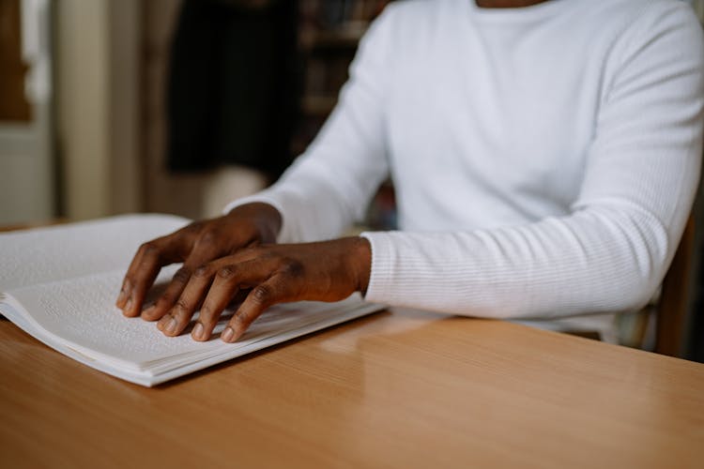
How far does the sweater cuff at (380,266) lie from the point of view of this shot? Answer: 31.0 inches.
What's the range from the camera to pixel (445,264)? Answer: 31.7 inches.
Which one is closer up, pixel (427,152) or pixel (214,283)? Answer: Pixel (214,283).
Distance between the sweater cuff at (380,266) and the braille page at (139,337) please Answer: 8.2 inches.
